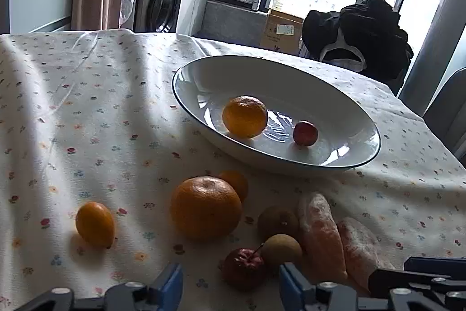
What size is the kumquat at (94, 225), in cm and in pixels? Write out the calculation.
Physical size ≈ 2.5 cm
Edges: (92, 245), (98, 202)
Size in pixels = √((98 - 92)² + (245 - 202)²) = 43 px
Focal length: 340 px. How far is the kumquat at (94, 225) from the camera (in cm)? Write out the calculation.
Distance = focal length · physical size / size in pixels = 340 · 2.5 / 43 = 19.8 cm
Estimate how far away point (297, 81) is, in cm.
38.1
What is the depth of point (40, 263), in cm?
16.8
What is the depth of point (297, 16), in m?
2.360
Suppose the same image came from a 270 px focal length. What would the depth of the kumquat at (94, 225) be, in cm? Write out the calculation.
Distance = focal length · physical size / size in pixels = 270 · 2.5 / 43 = 15.7 cm
